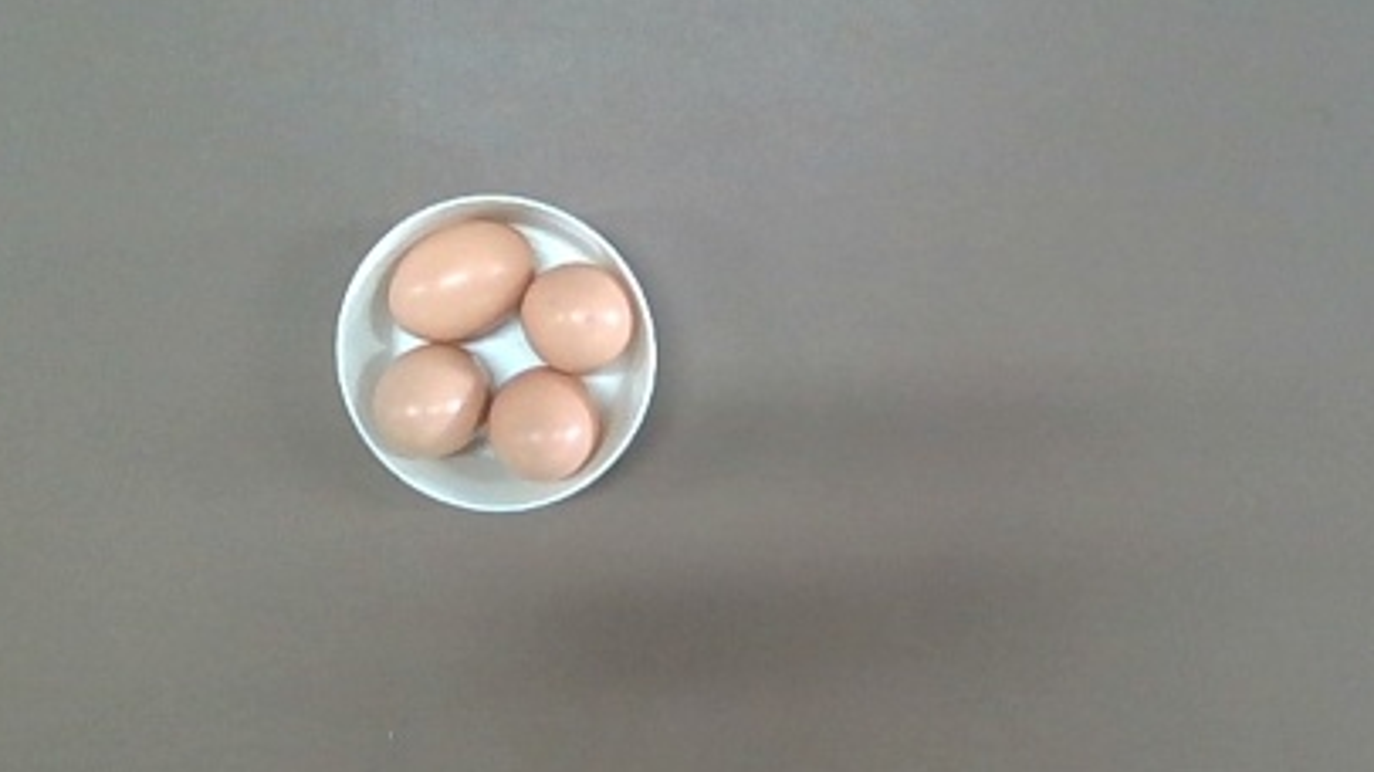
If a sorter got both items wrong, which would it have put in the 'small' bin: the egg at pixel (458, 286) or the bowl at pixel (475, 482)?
the bowl
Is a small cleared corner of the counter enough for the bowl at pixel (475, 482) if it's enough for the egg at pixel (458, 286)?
no
